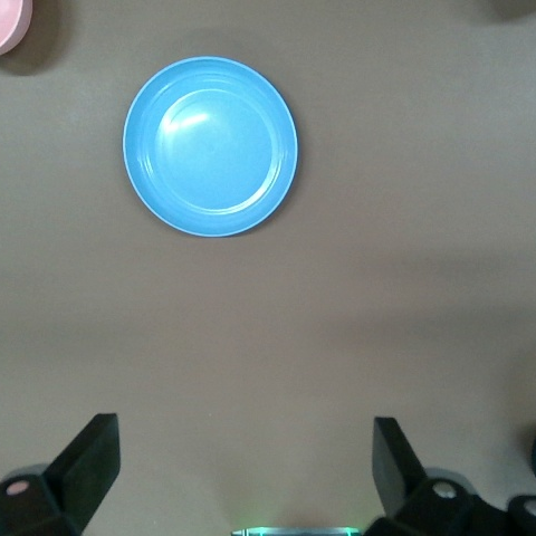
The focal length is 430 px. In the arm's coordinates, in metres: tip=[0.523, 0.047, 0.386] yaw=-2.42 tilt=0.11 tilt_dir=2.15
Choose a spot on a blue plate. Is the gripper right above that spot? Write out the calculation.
Blue plate: pixel (210, 144)
Going straight down, the gripper lands at: (271, 250)
Error right in the image ≈ -0.070 m
Error up in the image ≈ 0.128 m
Image right, in the arm's axes = (cos(yaw), sin(yaw)) = (cos(-2.42), sin(-2.42)) = (-0.751, -0.661)
Image up, in the arm's axes = (-sin(yaw), cos(yaw)) = (0.661, -0.751)
Move = error right × image right + error up × image up = -0.070 × (-0.751, -0.661) + 0.128 × (0.661, -0.751) = (0.137, -0.050) m
Goal = tip + move = (0.523, 0.047) + (0.137, -0.050) = (0.660, -0.003) m
Length of the move = √(0.137² + (-0.050)²) = 0.146 m
Lined up (within 0.02 m)? 0.146 ≥ 0.02, so no
